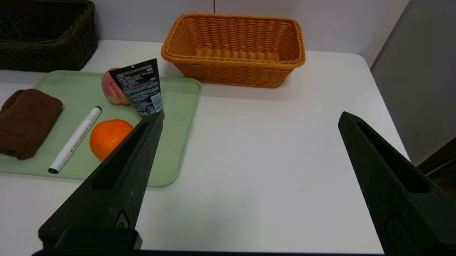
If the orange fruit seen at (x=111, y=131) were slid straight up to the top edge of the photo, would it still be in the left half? Yes
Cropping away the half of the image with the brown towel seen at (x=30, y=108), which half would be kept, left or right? Right
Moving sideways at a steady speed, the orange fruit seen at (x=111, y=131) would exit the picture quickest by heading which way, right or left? Left
